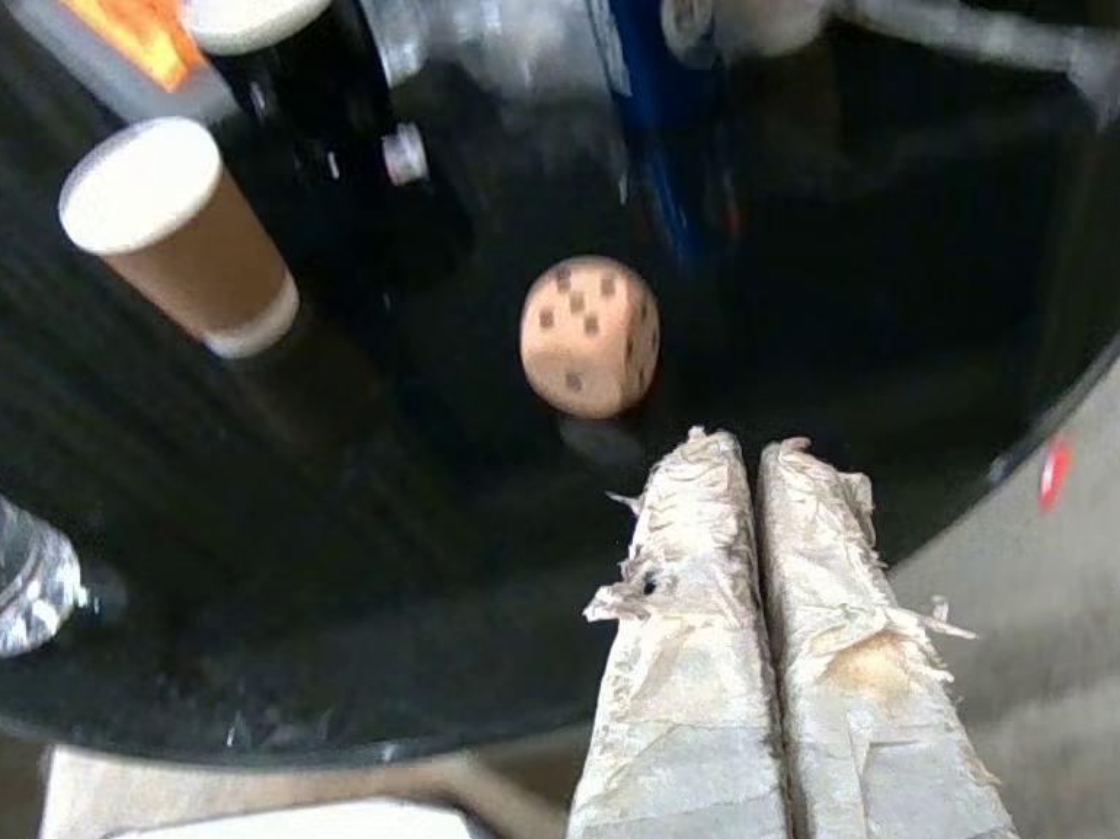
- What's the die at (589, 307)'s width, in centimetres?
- ~6.2 cm
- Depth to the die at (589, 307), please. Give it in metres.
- ~0.419 m
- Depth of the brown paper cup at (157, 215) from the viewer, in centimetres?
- ~44.4 cm
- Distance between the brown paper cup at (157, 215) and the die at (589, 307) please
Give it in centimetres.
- ~21.6 cm
